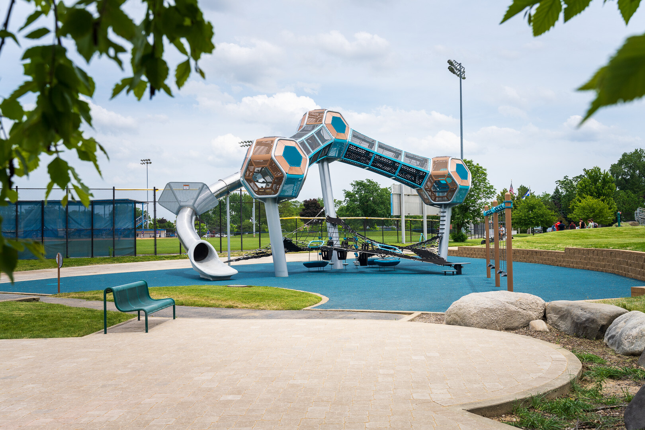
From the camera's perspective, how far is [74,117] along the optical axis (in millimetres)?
1342

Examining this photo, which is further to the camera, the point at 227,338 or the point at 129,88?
the point at 227,338

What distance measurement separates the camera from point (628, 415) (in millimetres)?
3727

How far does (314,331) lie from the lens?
8.01m

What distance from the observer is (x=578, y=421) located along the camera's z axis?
417 centimetres

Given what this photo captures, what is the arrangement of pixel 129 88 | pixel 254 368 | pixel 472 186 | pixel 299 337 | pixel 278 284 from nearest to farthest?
1. pixel 129 88
2. pixel 254 368
3. pixel 299 337
4. pixel 278 284
5. pixel 472 186

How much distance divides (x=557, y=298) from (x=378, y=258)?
35.3 ft

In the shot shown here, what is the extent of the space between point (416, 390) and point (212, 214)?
76282mm

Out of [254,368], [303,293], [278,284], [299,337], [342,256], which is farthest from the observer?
[342,256]

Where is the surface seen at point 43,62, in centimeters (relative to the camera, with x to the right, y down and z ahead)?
(-74, -41, 122)

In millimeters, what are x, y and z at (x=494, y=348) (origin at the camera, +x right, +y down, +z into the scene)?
(2482, 1931, 6570)

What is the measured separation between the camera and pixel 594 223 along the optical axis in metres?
49.0

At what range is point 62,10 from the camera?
144cm

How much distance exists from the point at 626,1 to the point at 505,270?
68.5ft

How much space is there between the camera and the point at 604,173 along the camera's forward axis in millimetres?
52969

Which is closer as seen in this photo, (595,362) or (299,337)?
(595,362)

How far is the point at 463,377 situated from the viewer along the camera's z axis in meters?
5.31

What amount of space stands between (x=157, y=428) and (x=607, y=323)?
6737 millimetres

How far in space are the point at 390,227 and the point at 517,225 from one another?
1754 cm

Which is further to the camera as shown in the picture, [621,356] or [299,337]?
[299,337]

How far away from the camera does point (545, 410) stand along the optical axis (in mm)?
4449

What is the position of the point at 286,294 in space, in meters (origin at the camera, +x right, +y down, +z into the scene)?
(-1.03, 2.32, 13.23)

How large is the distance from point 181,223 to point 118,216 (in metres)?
11.0
